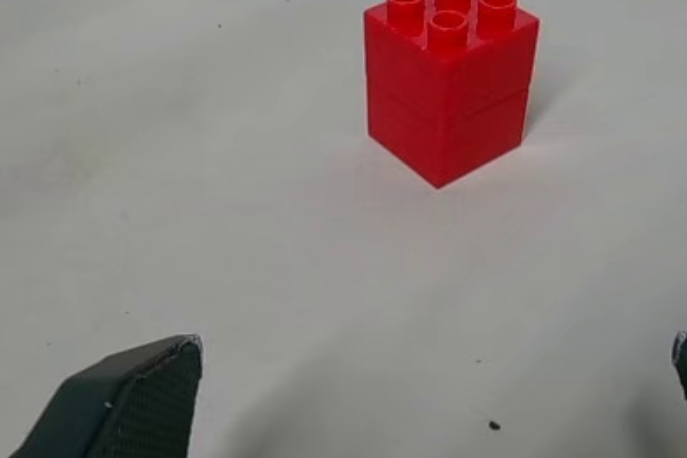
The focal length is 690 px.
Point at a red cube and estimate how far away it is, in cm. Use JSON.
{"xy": [448, 46], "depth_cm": 15.2}
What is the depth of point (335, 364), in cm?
13.2
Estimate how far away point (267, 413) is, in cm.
12.5
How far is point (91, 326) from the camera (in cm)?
14.1
